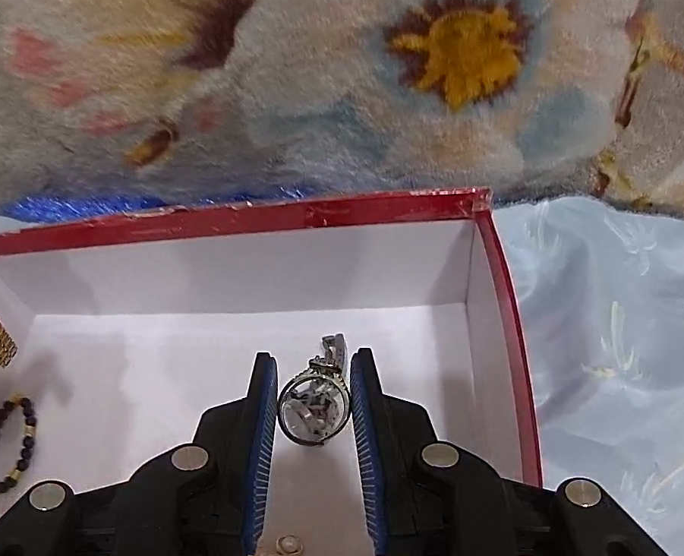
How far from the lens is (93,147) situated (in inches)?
10.85

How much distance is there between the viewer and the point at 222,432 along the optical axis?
0.090 m

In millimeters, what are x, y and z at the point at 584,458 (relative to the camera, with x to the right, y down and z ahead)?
(126, 94, 207)

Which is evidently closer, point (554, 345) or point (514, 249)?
point (554, 345)

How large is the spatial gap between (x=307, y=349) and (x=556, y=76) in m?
0.200

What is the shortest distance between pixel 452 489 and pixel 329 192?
254 millimetres

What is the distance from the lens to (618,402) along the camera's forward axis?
0.677ft

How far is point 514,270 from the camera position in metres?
0.266

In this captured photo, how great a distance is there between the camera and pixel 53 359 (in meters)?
0.285

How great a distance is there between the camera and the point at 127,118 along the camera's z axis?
25.2cm

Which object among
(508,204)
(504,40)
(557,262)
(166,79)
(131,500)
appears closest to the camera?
(131,500)

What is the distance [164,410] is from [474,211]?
201 millimetres

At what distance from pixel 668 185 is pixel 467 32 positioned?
0.181 meters

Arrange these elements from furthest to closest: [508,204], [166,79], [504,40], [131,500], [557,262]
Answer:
[508,204], [557,262], [166,79], [504,40], [131,500]

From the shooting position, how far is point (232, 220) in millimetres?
220

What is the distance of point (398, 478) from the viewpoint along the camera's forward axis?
0.079 meters

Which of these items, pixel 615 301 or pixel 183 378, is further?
pixel 183 378

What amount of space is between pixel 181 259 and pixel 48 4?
6.26 inches

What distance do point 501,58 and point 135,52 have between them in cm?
18.6

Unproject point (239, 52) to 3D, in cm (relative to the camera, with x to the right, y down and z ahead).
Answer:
(-5.1, -11.3, 21.3)

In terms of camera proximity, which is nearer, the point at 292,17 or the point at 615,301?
the point at 292,17

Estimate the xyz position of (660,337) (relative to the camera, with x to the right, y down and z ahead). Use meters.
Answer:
(0.181, 0.036, 0.221)

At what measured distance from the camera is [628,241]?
0.859ft
